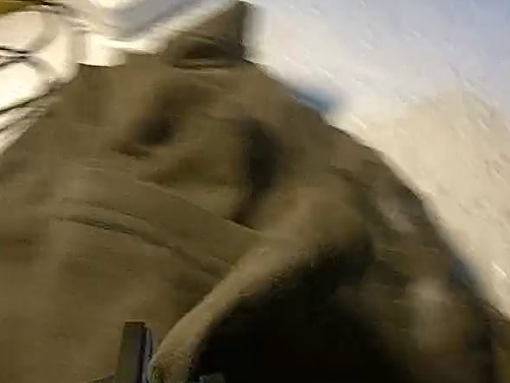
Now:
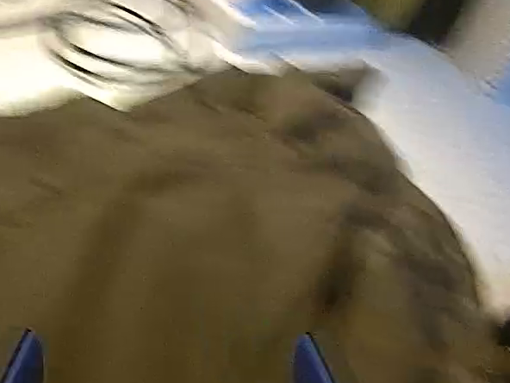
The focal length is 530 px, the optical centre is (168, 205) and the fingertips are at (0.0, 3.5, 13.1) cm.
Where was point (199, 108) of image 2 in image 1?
[48, 143]
